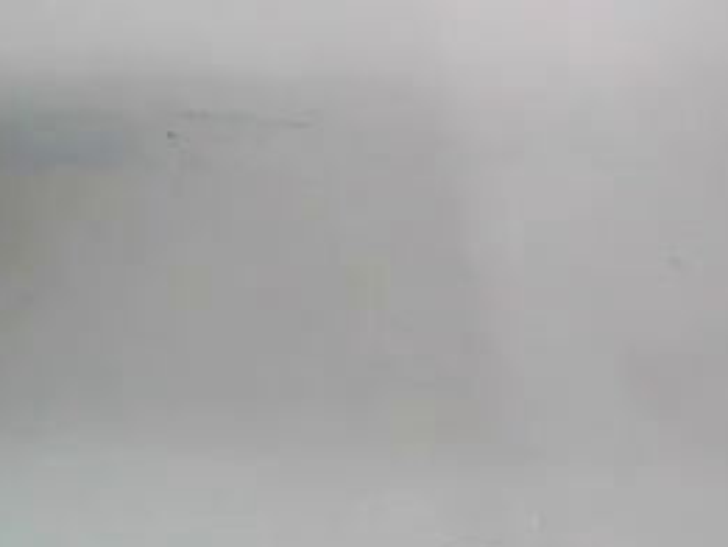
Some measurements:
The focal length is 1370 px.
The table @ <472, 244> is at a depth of 17.3 in.
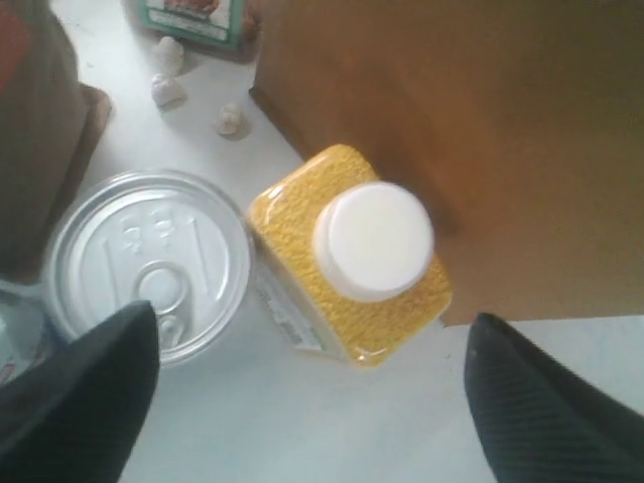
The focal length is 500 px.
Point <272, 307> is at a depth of 11.3 in.
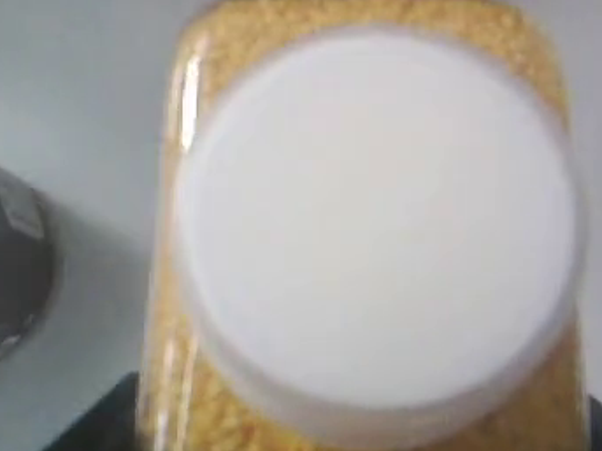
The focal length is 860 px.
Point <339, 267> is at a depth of 3.1 in.
